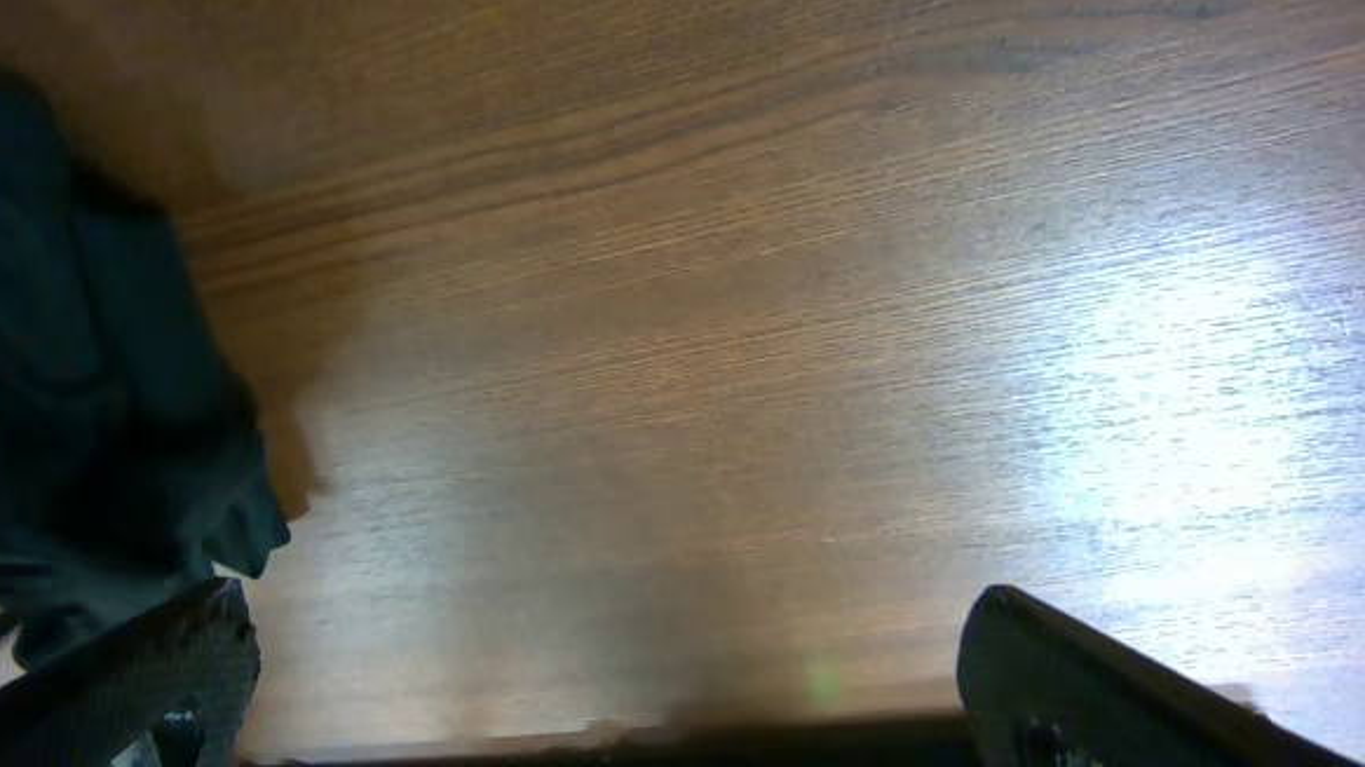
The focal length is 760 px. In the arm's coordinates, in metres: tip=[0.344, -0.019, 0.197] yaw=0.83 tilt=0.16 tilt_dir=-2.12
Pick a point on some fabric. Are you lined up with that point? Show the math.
Fabric: at (55, 392)
Where the gripper would land: (701, 190)
Gap right in the picture ~ -0.259 m
Gap up in the picture ~ -0.085 m
Picture right, in the arm's axes = (cos(yaw), sin(yaw)) = (cos(0.83), sin(0.83)) = (0.675, 0.738)
Picture up, in the arm's axes = (-sin(yaw), cos(yaw)) = (-0.738, 0.675)
Move = gap right * picture right + gap up * picture up = -0.259 * (0.675, 0.738) + (-0.085) * (-0.738, 0.675) = (-0.112, -0.249) m
Target = tip + move = (0.344, -0.019) + (-0.112, -0.249) = (0.232, -0.268) m
Length of the move = sqrt((-0.112)**2 + (-0.249)**2) = 0.273 m
Lined up (within 0.02 m)? 0.273 >= 0.02, so no
